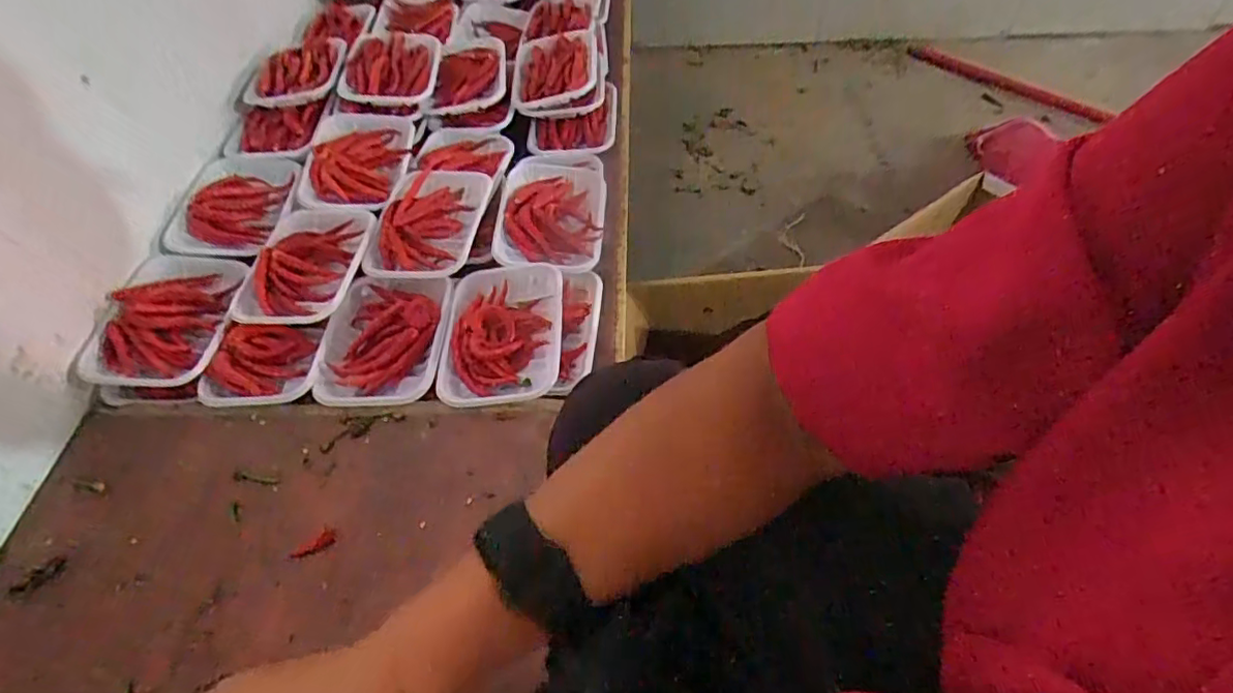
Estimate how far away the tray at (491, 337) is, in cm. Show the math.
Endpoints: (498, 267), (498, 405)
Actual size ≈ 11.1 cm
Size in pixels = 405 - 267 = 138 px
Focal length ≈ 620 px
Depth = focal length * actual size / size in pixels = 620 * 11.1 / 138 = 49.9 cm
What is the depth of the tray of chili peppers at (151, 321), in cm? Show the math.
Endpoints: (77, 375), (248, 267)
Actual size ≈ 16.9 cm
Size in pixels = sqrt((248 - 77)^2 + (375 - 267)^2) = 202 px
Depth = focal length * actual size / size in pixels = 620 * 16.9 / 202 = 51.9 cm
